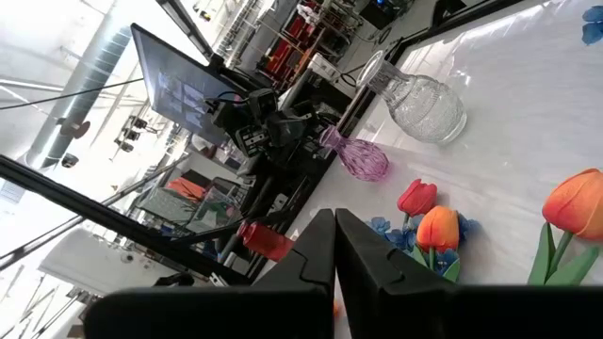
Looking at the pink vase @ [365, 160] and the broad green leaf @ [570, 273], the one lying farther from the gripper's fingertips is the pink vase.
To reach the green stem @ [568, 234], the pink vase @ [365, 160] would have to move horizontally in the image, toward the right.
the depth move for the green stem @ [568, 234] to reach the pink vase @ [365, 160], relative to the camera, is farther
Considering only the image's vertical axis, the way the green stem @ [568, 234] lies from the pink vase @ [365, 160] is down.
